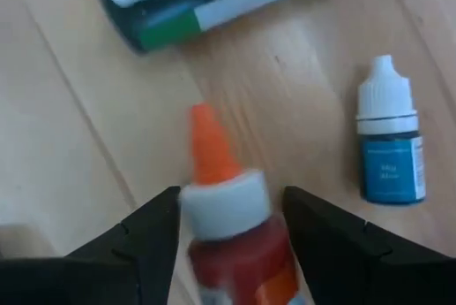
If the tiny blue dropper at [389, 150] were moved slightly leftward in the frame, would it get farther from the dark green bottle at [186, 4] in the image?
no
If you push the tiny blue dropper at [389, 150] sideways from its right side, as seen from the camera, does it move away from the gripper or toward the gripper?
toward the gripper
